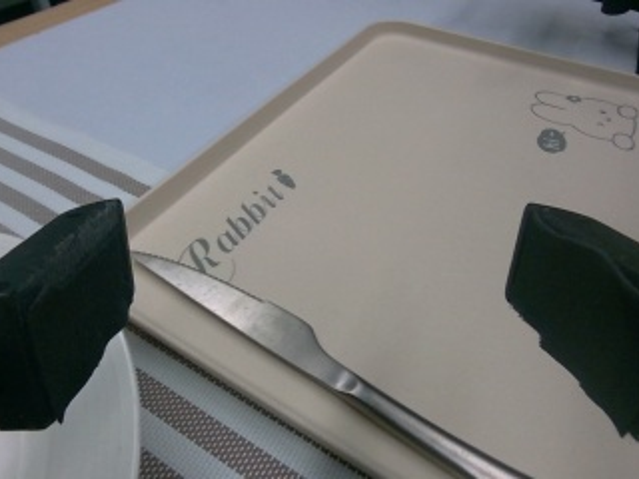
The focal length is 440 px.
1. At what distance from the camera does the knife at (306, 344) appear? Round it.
7 inches
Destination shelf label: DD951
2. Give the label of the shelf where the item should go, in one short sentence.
The item should go to shelf DD951.
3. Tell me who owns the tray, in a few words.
Can't tell from the photo.
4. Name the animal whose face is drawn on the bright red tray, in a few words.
A rabbit, but the tray is beige.
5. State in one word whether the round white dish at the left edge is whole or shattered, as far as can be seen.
Whole
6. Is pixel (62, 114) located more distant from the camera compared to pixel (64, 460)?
yes
